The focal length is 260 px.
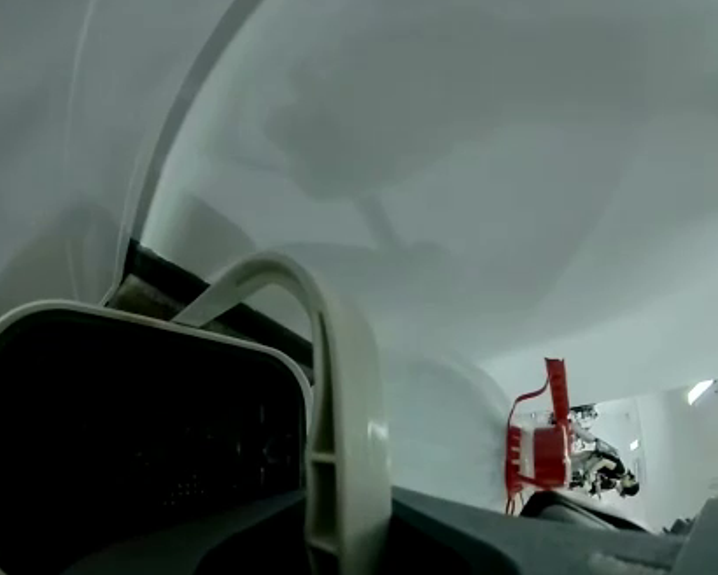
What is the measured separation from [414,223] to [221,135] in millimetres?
204

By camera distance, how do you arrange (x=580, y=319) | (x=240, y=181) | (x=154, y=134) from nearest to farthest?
(x=154, y=134) → (x=240, y=181) → (x=580, y=319)

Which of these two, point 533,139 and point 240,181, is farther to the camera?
point 240,181

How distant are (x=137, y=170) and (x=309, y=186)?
0.526ft

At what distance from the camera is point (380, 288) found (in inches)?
14.29

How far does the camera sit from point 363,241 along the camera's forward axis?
1.007 ft

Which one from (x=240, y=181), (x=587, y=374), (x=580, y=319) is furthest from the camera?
(x=587, y=374)

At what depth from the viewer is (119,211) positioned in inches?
8.41

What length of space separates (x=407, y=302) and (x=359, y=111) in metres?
0.248

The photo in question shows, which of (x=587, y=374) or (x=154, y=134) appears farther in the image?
(x=587, y=374)

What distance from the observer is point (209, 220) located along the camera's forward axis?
0.987 ft

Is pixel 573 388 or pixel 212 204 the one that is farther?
pixel 573 388

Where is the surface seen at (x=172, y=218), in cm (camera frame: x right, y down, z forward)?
(-23.3, -9.9, 29.9)

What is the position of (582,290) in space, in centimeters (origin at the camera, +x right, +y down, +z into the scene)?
(29.3, -1.1, 29.8)

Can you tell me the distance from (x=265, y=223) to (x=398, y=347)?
1.034 feet

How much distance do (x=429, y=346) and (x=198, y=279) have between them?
16.09 inches

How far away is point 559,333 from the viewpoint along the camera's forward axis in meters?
0.373

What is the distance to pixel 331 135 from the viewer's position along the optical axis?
0.222 m

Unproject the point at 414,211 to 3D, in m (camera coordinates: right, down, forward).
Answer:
(0.055, -0.077, 0.269)

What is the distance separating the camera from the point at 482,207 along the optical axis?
25.2 centimetres

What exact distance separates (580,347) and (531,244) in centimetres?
27.9

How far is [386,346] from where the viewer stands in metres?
0.477

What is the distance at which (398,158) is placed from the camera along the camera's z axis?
0.231 metres
